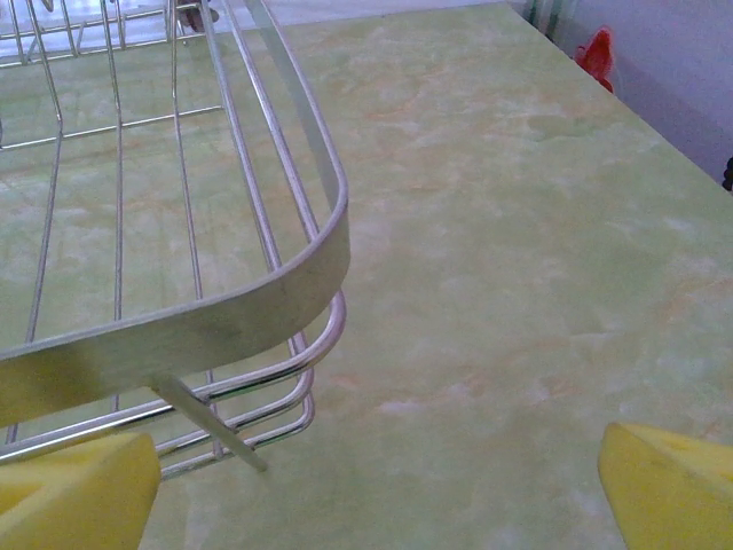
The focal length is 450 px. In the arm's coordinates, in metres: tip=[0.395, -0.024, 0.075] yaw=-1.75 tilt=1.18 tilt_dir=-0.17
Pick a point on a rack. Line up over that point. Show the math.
Rack: at (57, 371)
Going straight down, the gripper lands at: (381, 527)
Offset right in the image ~ -0.042 m
Offset up in the image ~ -0.007 m (as if seen from straight overhead; perspective puts the point's pixel above the landing spot)
Image right, in the arm's axes = (cos(yaw), sin(yaw)) = (cos(-1.75), sin(-1.75)) = (-0.178, -0.984)
Image up, in the arm's axes = (-sin(yaw), cos(yaw)) = (0.984, -0.178)
Move = offset right * image right + offset up * image up = -0.042 * (-0.178, -0.984) + (-0.007) * (0.984, -0.178) = (0.001, 0.043) m
Goal = tip + move = (0.395, -0.024) + (0.001, 0.043) = (0.396, 0.019) m
Length of the move = sqrt(0.001**2 + 0.043**2) = 0.043 m
Lined up already (within 0.02 m)? 0.043 >= 0.02, so no
